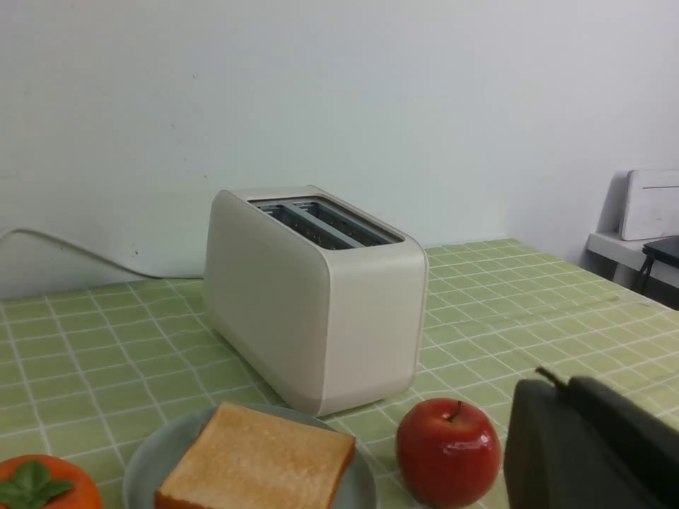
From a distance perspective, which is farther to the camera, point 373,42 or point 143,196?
point 373,42

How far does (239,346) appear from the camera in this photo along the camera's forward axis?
64.0cm

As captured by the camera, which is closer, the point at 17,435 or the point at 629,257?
the point at 17,435

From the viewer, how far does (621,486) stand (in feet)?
0.28

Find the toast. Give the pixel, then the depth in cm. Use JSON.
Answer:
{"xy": [259, 459], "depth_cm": 47.2}

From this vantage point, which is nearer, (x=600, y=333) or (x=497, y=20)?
(x=600, y=333)

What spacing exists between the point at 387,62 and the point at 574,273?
0.48 m

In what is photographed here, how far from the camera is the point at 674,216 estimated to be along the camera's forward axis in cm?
144.5

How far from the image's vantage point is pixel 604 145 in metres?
1.27

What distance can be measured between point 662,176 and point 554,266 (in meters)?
0.44

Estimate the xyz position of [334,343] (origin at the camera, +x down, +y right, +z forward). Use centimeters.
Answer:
(7.4, -0.4, 53.3)

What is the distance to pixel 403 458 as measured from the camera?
498mm

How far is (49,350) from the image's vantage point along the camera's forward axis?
2.054 feet

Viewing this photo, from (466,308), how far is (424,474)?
43.8 centimetres

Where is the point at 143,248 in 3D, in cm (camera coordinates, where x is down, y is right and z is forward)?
(-0.8, -25.3, 81.5)

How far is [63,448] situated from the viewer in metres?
0.50

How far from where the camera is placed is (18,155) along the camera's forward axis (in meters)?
0.69

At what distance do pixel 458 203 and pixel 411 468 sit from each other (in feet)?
2.26

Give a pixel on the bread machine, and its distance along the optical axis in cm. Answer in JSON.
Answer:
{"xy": [312, 304], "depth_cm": 52.5}
